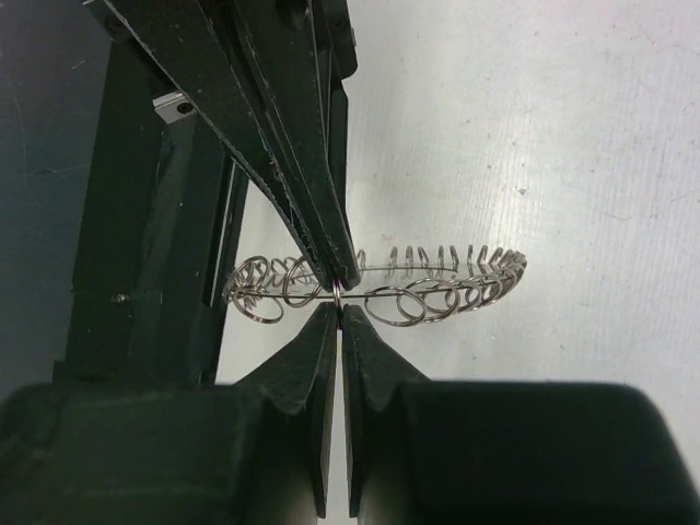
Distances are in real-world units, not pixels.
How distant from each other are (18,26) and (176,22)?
463 mm

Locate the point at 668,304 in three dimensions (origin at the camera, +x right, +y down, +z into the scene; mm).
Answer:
(230, 31, 305)

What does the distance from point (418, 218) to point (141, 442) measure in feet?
1.057

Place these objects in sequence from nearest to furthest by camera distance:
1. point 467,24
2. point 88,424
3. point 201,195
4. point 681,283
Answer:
point 88,424 → point 681,283 → point 467,24 → point 201,195

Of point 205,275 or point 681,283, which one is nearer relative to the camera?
point 681,283

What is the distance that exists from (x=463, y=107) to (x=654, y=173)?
0.147 metres

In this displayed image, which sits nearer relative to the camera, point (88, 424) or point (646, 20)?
point (88, 424)

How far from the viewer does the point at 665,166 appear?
0.309 meters

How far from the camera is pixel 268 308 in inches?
14.35

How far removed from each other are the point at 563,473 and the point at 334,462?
35.1cm

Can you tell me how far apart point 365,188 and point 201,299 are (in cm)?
17.1

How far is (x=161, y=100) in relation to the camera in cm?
16.0

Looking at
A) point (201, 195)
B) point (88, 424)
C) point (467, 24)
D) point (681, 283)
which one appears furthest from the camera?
point (201, 195)

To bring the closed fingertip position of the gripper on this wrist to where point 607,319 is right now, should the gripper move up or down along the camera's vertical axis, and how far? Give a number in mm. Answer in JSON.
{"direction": "down", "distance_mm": 24}

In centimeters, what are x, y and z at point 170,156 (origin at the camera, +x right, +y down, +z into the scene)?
(-15.9, -9.3, 38.4)

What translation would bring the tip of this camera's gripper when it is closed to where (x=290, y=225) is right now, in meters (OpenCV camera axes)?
(-0.014, -0.029, -0.021)

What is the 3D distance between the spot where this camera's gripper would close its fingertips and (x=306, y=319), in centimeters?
21.1

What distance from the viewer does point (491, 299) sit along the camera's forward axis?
327mm

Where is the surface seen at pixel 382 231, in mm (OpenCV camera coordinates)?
(28, -24, 346)

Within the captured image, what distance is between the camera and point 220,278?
0.377 meters

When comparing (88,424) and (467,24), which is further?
(467,24)

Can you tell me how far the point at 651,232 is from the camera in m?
0.309

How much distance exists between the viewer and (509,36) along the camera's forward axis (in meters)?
0.333

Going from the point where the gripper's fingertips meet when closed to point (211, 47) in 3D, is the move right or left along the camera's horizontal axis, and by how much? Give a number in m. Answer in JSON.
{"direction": "left", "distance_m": 0.030}

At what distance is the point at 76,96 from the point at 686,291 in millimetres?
540

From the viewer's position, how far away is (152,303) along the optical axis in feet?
1.252

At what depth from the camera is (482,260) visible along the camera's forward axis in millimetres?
330
